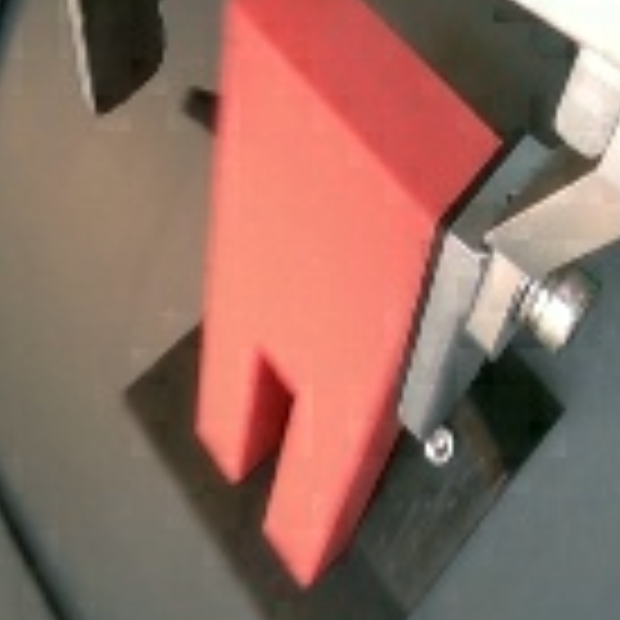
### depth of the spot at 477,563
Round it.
Its depth is about 0.25 m.

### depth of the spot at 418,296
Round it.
Its depth is about 0.15 m.

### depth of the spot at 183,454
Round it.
Its depth is about 0.27 m.

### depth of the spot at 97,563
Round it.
Its depth is about 0.34 m.

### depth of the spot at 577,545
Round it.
Its depth is about 0.24 m.

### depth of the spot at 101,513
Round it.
Its depth is about 0.33 m.

